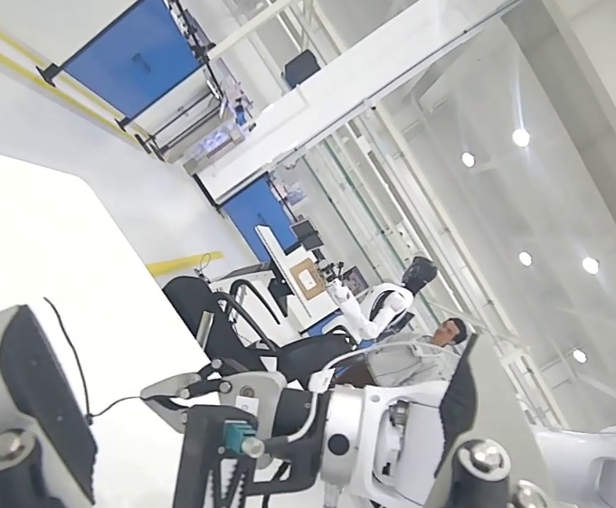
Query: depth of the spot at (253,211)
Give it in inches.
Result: The spot at (253,211) sits about 226.3 inches away.
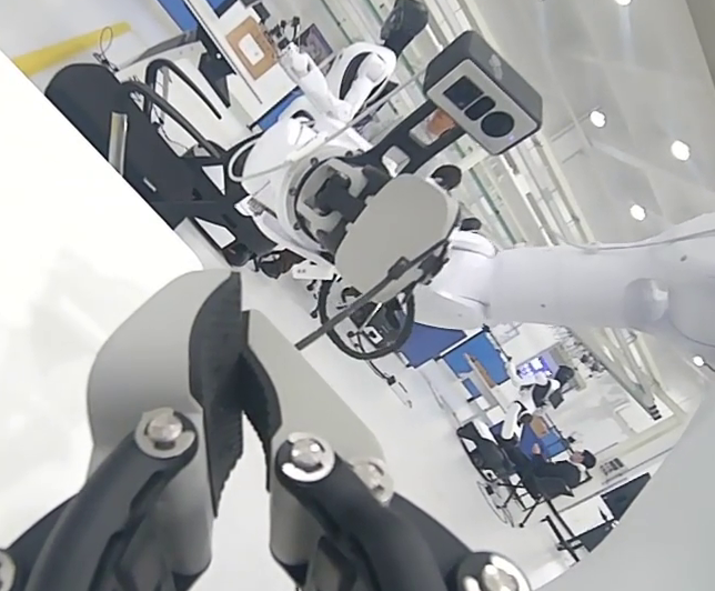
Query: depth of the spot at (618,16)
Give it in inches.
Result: The spot at (618,16) sits about 208.6 inches away.
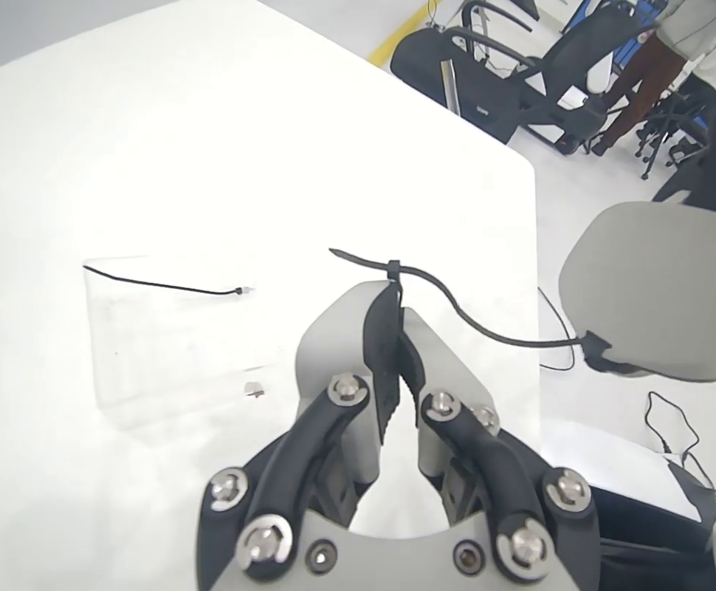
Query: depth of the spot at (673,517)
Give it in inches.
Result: The spot at (673,517) sits about 21.9 inches away.
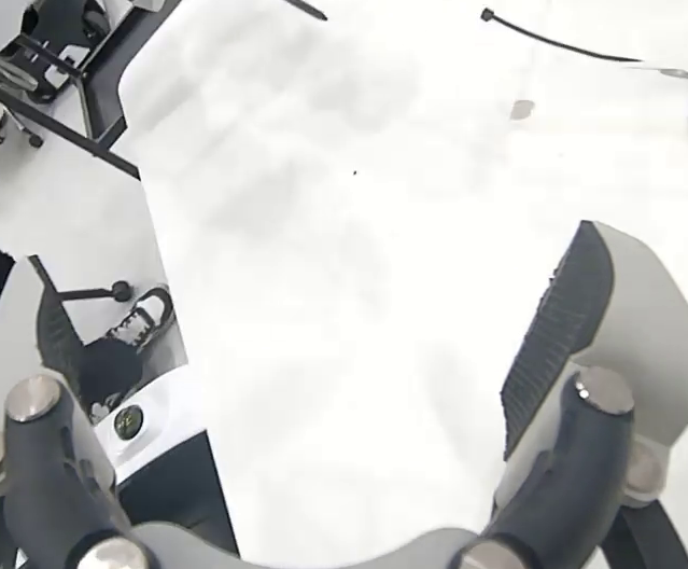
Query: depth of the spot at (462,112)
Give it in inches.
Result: The spot at (462,112) sits about 10.7 inches away.
